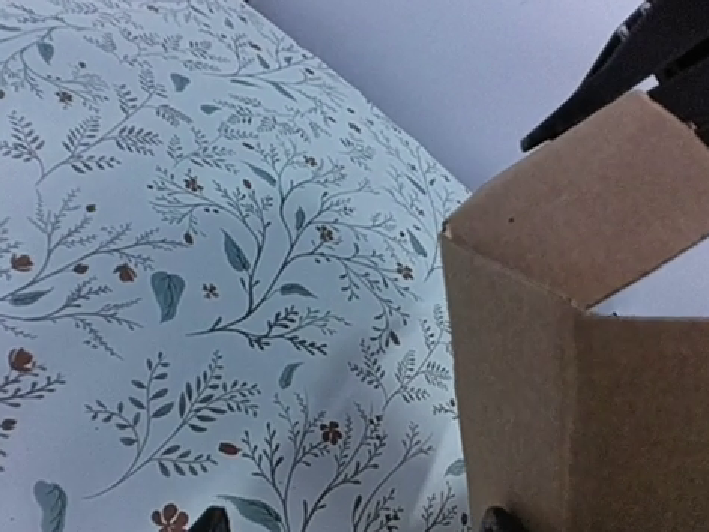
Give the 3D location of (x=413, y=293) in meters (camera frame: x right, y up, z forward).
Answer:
(0.047, -0.022, 0.401)

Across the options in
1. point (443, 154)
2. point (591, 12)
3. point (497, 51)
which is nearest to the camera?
point (591, 12)

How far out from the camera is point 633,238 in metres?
0.078

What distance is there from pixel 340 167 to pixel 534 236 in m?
0.387

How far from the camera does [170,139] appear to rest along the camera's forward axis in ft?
1.124

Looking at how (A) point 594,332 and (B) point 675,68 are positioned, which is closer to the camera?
(A) point 594,332

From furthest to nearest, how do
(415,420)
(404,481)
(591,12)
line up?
(591,12), (415,420), (404,481)

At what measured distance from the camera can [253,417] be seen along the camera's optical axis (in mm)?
242

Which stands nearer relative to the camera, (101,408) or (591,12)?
(101,408)

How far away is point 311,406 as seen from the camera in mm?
268

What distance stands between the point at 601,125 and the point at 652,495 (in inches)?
2.88

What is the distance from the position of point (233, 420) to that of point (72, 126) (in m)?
0.213

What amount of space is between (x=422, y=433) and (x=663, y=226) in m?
0.254

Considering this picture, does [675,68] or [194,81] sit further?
[194,81]

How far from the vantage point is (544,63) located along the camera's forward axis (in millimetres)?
584

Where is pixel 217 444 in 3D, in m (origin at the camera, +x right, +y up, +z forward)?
(-0.063, -0.082, 0.220)

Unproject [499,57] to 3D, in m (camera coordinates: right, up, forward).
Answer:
(0.186, 0.268, 0.606)

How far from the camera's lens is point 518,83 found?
60.7cm

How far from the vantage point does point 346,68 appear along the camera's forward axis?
2.256ft

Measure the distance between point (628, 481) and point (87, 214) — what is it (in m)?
0.276

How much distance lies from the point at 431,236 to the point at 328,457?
278mm

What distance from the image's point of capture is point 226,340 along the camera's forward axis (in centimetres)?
26.3

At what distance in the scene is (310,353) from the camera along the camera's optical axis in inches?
11.55
